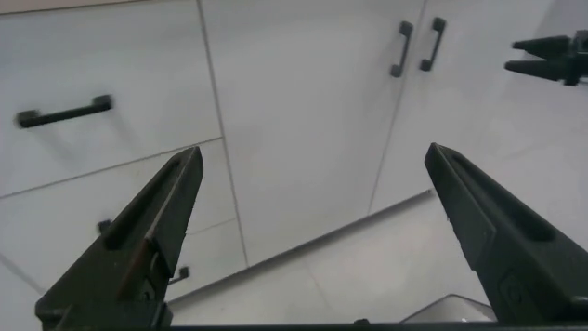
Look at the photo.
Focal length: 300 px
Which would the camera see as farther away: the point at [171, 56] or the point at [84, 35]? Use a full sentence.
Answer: Between the point at [171, 56] and the point at [84, 35], the object deeper in the scene is the point at [171, 56].
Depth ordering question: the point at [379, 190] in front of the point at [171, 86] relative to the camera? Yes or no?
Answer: no
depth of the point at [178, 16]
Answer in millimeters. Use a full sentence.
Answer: The point at [178, 16] has a depth from the camera of 367 millimeters.
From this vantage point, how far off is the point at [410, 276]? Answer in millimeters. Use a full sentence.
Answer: The point at [410, 276] has a depth from the camera of 902 millimeters.
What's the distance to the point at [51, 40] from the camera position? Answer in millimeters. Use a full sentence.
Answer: From the viewpoint of this photo, the point at [51, 40] is 325 millimeters away.
